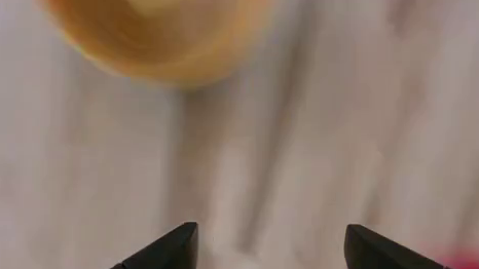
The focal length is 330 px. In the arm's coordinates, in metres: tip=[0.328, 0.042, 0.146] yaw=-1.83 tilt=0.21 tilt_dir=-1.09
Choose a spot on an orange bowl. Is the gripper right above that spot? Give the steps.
Orange bowl: pixel (161, 33)
Spot straight below the gripper: (230, 165)
Offset right in the picture: about -0.047 m
Offset up in the picture: about 0.095 m
Picture right, in the arm's axes = (cos(yaw), sin(yaw)) = (cos(-1.83), sin(-1.83)) = (-0.256, -0.967)
Picture up, in the arm's axes = (-sin(yaw), cos(yaw)) = (0.967, -0.256)
Move = offset right * picture right + offset up * picture up = -0.047 * (-0.256, -0.967) + 0.095 * (0.967, -0.256) = (0.104, 0.021) m
New position = tip + move = (0.328, 0.042) + (0.104, 0.021) = (0.432, 0.063) m
Distance to move = sqrt(0.104^2 + 0.021^2) = 0.106 m
Lined up (within 0.02 m)? 0.106 >= 0.02, so no
